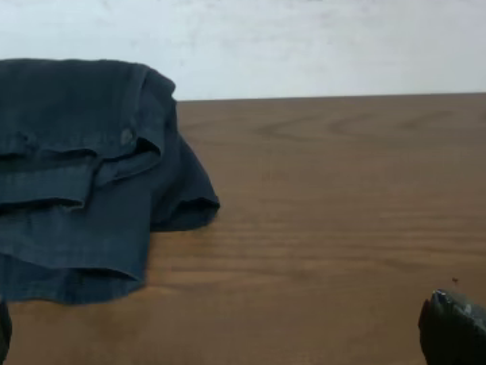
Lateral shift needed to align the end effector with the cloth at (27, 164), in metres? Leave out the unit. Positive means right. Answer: -0.158
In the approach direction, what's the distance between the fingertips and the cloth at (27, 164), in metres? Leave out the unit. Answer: 0.254
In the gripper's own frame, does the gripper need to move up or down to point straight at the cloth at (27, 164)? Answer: down
